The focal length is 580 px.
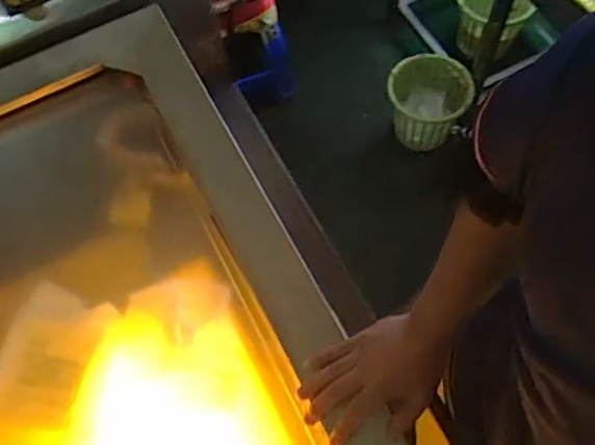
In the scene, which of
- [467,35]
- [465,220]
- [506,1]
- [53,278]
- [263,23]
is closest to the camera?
[465,220]

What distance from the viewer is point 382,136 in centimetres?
200.8

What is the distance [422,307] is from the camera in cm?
62.4

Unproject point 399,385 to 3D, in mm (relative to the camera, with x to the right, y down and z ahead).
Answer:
(109, 173, 616)

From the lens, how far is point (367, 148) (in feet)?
6.565

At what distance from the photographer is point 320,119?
6.411 ft

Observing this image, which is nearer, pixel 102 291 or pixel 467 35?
pixel 102 291

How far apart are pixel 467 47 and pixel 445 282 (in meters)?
1.619

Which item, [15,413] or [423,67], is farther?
[423,67]

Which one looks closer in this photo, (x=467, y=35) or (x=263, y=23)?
(x=263, y=23)

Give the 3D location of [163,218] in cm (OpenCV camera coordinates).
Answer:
(-24.1, -0.7, 104.8)

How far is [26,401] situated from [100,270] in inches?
9.80

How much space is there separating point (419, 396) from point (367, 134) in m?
1.472

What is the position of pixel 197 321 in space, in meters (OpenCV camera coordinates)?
(-0.157, 0.156, 0.910)

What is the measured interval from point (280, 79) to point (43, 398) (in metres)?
1.257

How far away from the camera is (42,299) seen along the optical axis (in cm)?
91.0

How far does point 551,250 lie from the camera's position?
50.6 cm

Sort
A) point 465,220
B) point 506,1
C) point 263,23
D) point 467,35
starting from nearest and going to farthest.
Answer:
1. point 465,220
2. point 506,1
3. point 263,23
4. point 467,35

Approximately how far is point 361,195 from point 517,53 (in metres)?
0.692

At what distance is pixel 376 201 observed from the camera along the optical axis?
6.729ft

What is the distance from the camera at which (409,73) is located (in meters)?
1.793

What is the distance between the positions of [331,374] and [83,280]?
564mm

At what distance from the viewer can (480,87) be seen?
1.830 metres
